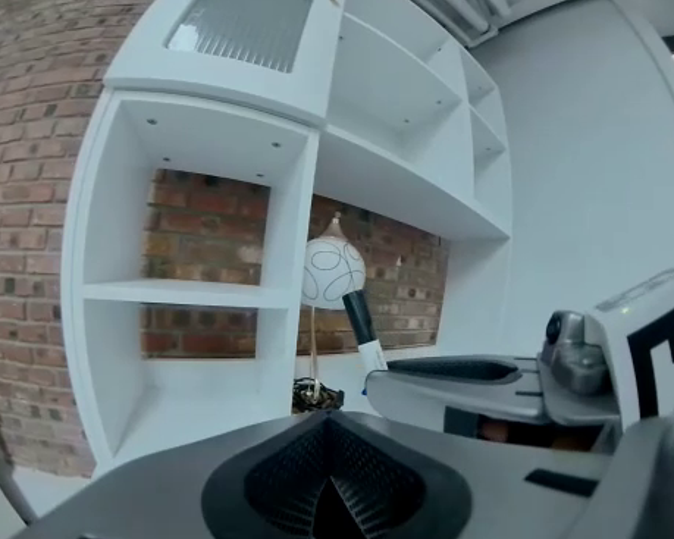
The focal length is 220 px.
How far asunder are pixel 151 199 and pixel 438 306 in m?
1.067

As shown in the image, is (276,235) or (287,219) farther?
(276,235)

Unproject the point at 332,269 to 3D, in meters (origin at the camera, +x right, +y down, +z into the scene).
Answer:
(-0.007, 0.000, 0.338)

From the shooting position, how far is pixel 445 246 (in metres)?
0.942

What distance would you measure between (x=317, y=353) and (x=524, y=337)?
65.7 centimetres

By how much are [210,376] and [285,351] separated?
0.279 meters

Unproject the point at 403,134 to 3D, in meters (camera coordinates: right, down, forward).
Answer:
(0.222, -0.458, 0.696)

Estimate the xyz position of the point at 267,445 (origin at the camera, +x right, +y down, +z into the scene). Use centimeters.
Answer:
(-2.4, 6.0, 6.0)

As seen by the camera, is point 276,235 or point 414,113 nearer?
point 276,235

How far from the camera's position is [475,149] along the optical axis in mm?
708

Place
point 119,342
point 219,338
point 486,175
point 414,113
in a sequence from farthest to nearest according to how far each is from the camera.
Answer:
point 486,175 > point 414,113 > point 219,338 > point 119,342

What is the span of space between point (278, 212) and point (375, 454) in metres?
0.395

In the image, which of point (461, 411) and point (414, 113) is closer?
point (461, 411)

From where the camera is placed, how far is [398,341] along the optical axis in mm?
815

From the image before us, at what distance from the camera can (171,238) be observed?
0.452 metres

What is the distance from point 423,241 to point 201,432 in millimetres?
909

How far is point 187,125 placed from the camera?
0.836 ft

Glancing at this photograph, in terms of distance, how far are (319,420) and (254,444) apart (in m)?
0.035

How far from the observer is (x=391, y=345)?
2.614 ft

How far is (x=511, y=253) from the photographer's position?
2.106ft

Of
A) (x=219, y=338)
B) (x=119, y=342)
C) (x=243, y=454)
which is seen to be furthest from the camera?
(x=219, y=338)

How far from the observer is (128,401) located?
0.246 meters

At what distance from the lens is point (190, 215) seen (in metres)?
0.473
